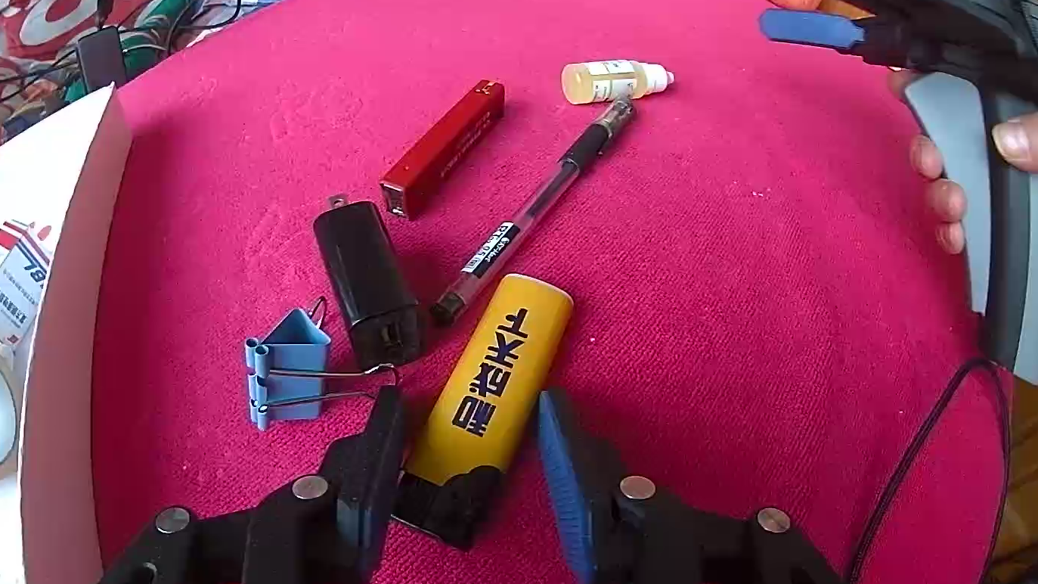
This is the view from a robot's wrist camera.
Q: From the camera's spot, on which side of the black plug-in charger block seen at x=370, y=284 should I tell someone to look for the white cap seen at x=655, y=79, right or left?
A: right
Q: To drag the blue metal binder clip away from the white cap seen at x=655, y=79, should I pull it leftward in the picture?
A: yes
Q: Which direction, right or left, would you tug the white cardboard tray seen at x=68, y=281 to get it farther from the middle of the image?
A: left
Q: Scanning this photo from bottom to top, which do you reach first, the blue metal binder clip or the white cap seen at x=655, y=79?
A: the blue metal binder clip
Q: If the items were listed from top to bottom as they appear in the image, would the blue metal binder clip come after the black plug-in charger block seen at x=370, y=284?
A: yes
Q: Suppose a laser rangefinder on the camera measures both. Which reflection returns later, the white cap seen at x=655, y=79 or the blue metal binder clip?
A: the white cap
